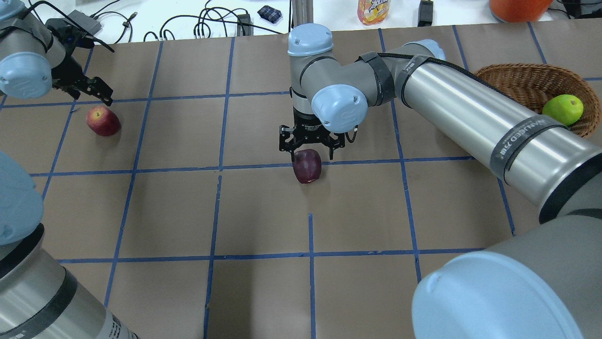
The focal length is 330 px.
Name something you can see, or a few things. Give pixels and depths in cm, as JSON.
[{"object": "green apple", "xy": [569, 107], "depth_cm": 82.0}, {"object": "black power adapter", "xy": [425, 7], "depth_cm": 117.3}, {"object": "wicker basket", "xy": [534, 84], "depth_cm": 91.7}, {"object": "black cable bundle", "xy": [208, 12], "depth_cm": 120.2}, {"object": "orange bucket with lid", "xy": [513, 11], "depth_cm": 110.1}, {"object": "dark blue checkered pouch", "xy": [267, 13], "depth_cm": 121.8}]
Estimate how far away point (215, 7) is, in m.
1.241
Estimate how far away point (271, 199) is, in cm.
84.9
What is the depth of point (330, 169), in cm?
87.2
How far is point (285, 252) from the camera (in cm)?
79.3
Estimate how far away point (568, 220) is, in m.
0.238
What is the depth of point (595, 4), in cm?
106.9
